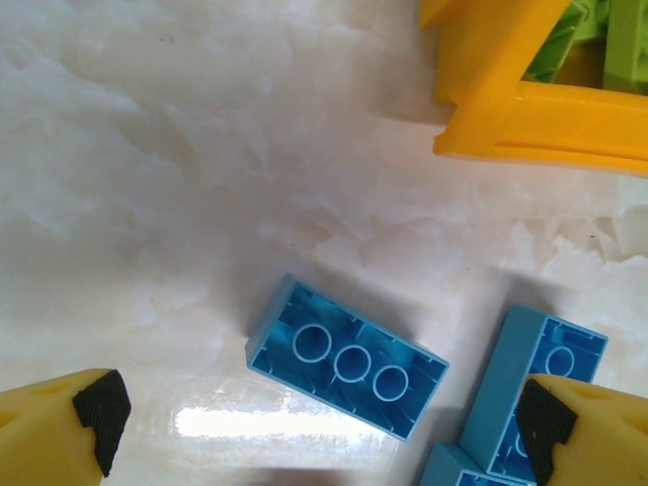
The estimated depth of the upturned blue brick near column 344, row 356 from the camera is 14.0 centimetres.
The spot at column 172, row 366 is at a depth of 14.2 centimetres.
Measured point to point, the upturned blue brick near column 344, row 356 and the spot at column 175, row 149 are 9.3 centimetres apart.
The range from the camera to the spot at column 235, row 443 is 14.9 centimetres.
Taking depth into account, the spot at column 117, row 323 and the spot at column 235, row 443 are 6.2 centimetres apart.
